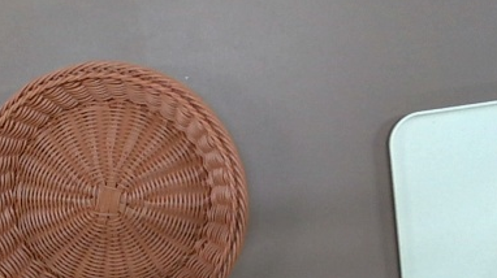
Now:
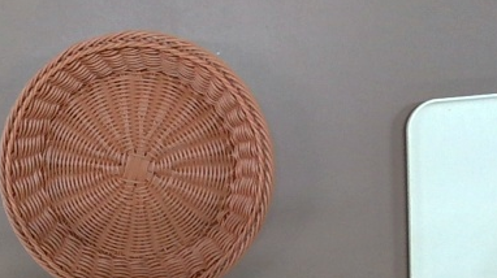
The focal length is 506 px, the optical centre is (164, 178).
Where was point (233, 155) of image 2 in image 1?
[207, 181]
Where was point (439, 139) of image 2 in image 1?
[424, 154]
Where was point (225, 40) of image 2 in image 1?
[193, 64]
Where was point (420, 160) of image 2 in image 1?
[406, 176]
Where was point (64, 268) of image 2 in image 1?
out of view
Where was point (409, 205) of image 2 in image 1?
[397, 224]
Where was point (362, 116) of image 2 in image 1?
[341, 133]
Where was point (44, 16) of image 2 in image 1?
[8, 50]
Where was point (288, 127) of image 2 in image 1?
[264, 150]
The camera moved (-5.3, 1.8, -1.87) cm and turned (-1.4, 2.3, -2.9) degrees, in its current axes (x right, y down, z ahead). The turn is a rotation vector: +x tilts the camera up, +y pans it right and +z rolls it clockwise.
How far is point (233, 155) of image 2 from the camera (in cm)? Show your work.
Same point in image 1: (207, 181)
Lens distortion: small
With the camera's turn undone = (207, 181) rotated by (1.4, -2.3, 2.9) degrees = (187, 170)
Disparity in x = 187 - 233 = -46 px
Pixels from centre = 187 - 164 = 23 px
Depth = (focal length · move right - pixels from centre · move ahead) / disparity = (506 · (-5.3) - 23 · (-1.87)) / (-46) = (-2681.8 - (-43.01)) / (-46) = -2638.79 / (-46) = 57.4 cm
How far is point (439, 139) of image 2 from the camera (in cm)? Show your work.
Same point in image 1: (424, 154)
Lens distortion: small
With the camera's turn undone = (424, 154) rotated by (1.4, -2.3, 2.9) degrees = (400, 155)
Disparity in x = 400 - 439 = -39 px
Pixels from centre = 400 - 164 = 236 px
Depth = (focal length · move right - pixels from centre · move ahead) / disparity = (506 · (-5.3) - 236 · (-1.87)) / (-39) = (-2681.8 - (-441.32)) / (-39) = -2240.48 / (-39) = 57.4 cm
